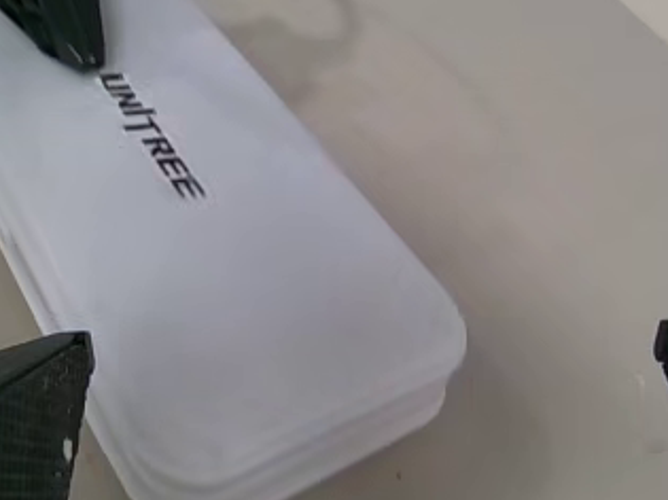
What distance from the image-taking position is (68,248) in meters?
0.206

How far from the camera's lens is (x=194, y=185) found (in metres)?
0.226

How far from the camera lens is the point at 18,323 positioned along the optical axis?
0.733 ft

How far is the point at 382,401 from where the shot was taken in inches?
7.76

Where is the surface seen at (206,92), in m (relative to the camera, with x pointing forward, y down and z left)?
(0.255, -0.048, 0.038)

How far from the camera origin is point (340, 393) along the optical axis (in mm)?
193

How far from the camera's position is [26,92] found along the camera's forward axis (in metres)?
0.246

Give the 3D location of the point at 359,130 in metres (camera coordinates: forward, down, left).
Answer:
(0.293, -0.041, -0.009)

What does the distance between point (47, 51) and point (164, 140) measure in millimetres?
51

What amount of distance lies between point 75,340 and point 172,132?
14.9 centimetres

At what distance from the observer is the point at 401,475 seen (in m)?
0.210

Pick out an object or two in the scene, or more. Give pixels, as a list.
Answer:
- case [219, 263]

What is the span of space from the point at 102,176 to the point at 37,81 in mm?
47

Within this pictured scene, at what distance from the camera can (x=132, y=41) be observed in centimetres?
26.8
